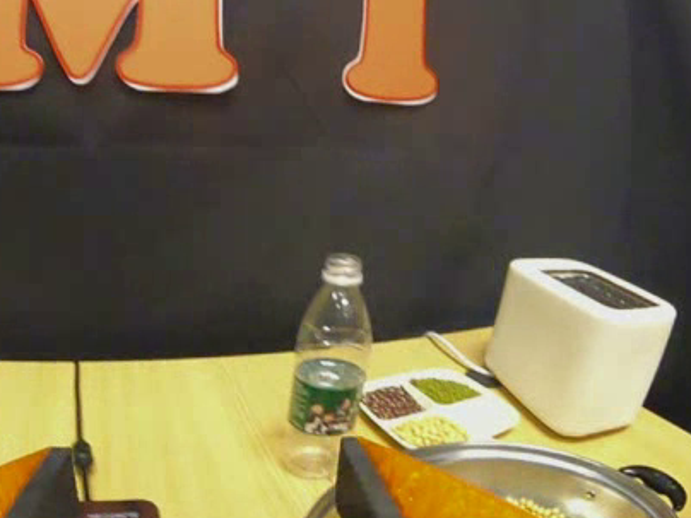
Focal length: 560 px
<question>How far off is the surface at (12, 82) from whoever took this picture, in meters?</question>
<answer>0.529m</answer>
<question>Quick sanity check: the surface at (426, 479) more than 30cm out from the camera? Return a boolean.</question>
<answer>False</answer>
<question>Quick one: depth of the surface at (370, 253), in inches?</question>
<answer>32.5in</answer>
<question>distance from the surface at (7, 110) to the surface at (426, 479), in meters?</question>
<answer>0.646m</answer>
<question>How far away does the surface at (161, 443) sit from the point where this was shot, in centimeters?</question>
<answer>46.8cm</answer>
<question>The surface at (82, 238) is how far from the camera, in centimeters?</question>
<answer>63.1cm</answer>
